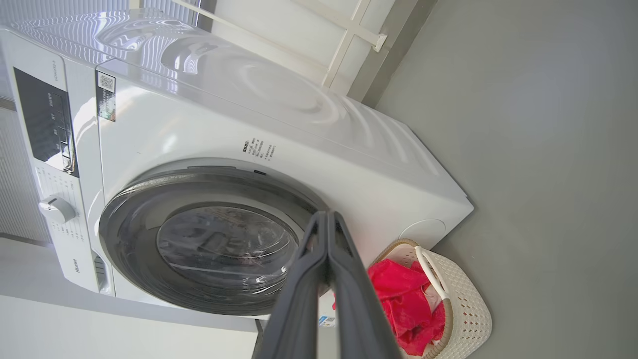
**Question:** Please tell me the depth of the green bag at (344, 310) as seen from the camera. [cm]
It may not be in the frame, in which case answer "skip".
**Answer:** skip

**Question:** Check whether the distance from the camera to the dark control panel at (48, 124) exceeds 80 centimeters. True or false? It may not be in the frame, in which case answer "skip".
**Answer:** false

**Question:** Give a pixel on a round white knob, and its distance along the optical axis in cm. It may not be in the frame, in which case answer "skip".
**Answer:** (56, 209), 41.2 centimeters

